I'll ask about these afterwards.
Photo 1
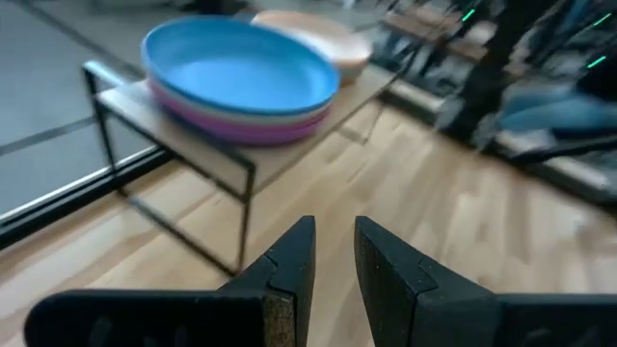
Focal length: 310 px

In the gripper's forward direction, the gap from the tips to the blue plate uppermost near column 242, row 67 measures two hundred eighty-eight millimetres.
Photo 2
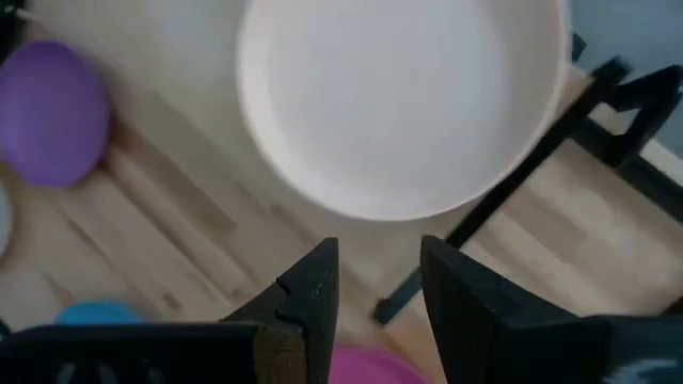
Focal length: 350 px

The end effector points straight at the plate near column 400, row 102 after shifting twenty-three millimetres to the right and thirty-two millimetres up.
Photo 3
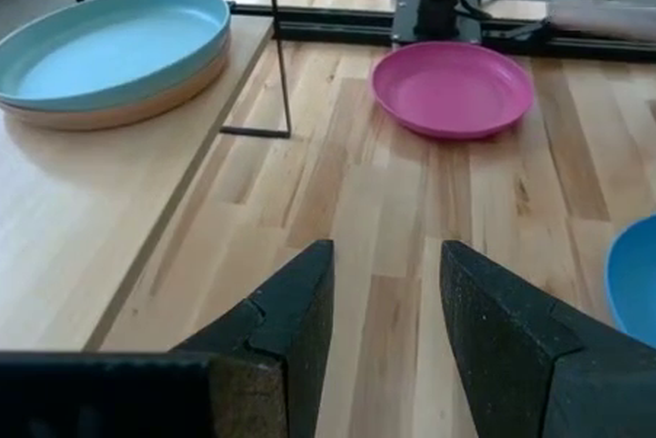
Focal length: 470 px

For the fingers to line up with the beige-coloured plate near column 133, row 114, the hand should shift one hundred sixty-one millimetres to the left.
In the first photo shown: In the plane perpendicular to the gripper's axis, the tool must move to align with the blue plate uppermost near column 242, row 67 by ninety-one millimetres to the left and fifty millimetres up.
